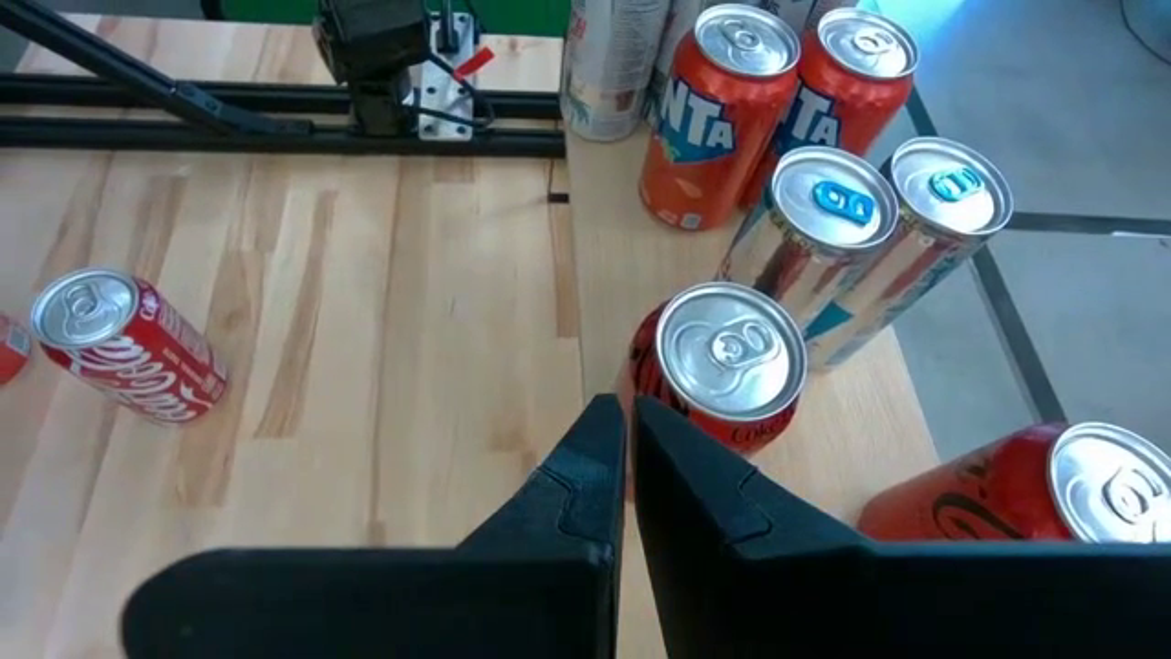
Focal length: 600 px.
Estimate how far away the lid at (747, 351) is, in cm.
21.5
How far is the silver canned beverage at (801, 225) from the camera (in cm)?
23.2
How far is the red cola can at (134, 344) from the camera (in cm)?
36.7
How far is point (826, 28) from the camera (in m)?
0.30
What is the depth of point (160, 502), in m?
0.41
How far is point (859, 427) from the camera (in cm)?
33.1
